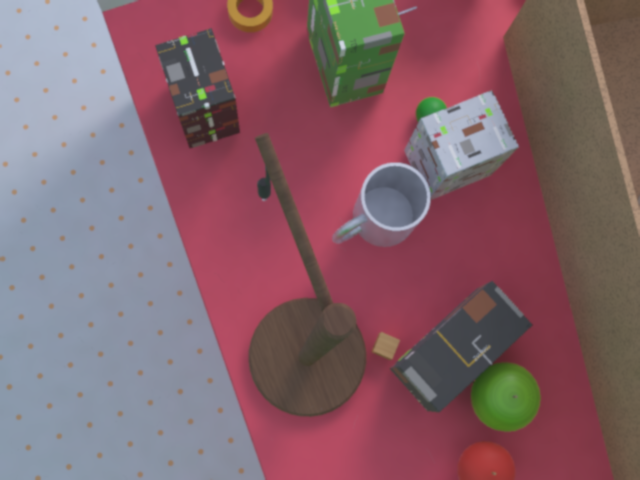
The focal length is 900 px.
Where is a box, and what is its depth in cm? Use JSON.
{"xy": [461, 347], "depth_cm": 91.3}
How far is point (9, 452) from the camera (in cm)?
159.1
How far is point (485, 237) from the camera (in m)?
1.012
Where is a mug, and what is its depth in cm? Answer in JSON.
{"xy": [389, 205], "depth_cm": 100.8}
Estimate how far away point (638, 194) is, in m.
1.026
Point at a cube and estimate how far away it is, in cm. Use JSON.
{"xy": [385, 346], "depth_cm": 96.3}
